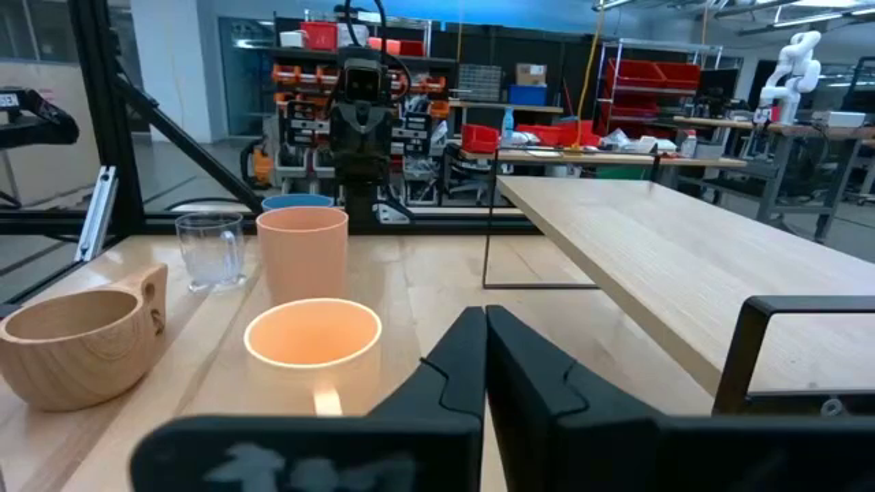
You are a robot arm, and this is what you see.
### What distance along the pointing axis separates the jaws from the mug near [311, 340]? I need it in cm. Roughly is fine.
18

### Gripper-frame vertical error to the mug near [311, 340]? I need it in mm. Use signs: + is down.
120

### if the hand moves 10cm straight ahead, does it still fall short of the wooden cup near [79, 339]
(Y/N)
Y

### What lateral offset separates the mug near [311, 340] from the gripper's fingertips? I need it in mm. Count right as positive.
-104

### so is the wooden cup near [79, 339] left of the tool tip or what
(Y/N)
Y

